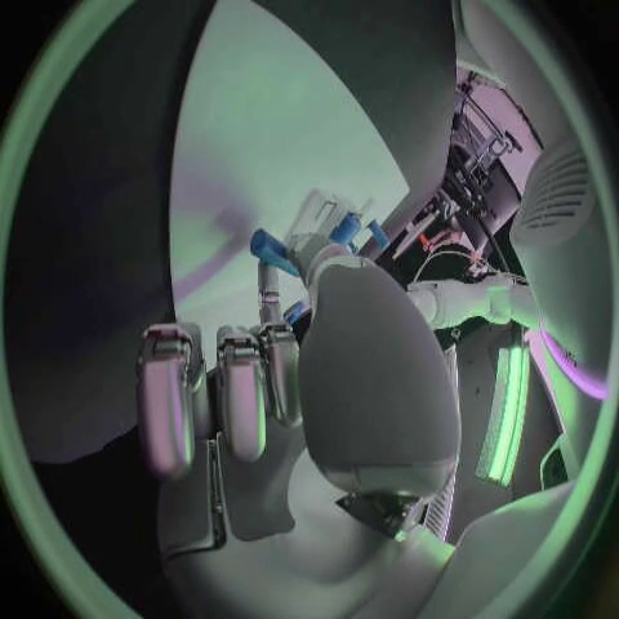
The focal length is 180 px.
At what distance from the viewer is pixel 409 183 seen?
0.270m

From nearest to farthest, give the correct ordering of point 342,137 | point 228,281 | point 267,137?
point 267,137, point 342,137, point 228,281

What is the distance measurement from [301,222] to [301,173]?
0.049m

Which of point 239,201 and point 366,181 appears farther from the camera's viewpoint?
point 366,181

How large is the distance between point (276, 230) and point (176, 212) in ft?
0.287

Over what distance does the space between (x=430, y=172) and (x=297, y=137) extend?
396 mm

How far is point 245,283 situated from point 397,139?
0.700 feet

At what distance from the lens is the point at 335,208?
0.499 feet

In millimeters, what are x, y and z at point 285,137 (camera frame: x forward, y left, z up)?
(84, 12, 81)

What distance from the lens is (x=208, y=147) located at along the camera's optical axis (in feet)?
0.202

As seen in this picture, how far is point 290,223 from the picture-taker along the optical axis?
6.04 inches

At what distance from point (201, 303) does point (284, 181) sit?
11.4 cm

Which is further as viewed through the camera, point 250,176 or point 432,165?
point 432,165

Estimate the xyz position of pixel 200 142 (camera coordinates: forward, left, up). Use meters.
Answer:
(0.057, 0.048, 0.061)

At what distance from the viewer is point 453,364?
201.8 centimetres

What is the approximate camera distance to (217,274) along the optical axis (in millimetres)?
136

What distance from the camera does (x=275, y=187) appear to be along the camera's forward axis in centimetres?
11.0

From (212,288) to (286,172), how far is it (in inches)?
4.00

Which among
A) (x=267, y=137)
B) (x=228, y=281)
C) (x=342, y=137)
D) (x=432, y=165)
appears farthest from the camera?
(x=432, y=165)

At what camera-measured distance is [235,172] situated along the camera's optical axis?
0.082 meters

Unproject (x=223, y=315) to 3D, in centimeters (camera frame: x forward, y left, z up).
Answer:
(19.3, 9.7, -0.7)

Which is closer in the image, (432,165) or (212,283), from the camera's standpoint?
(212,283)

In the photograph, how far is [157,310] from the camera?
113 millimetres
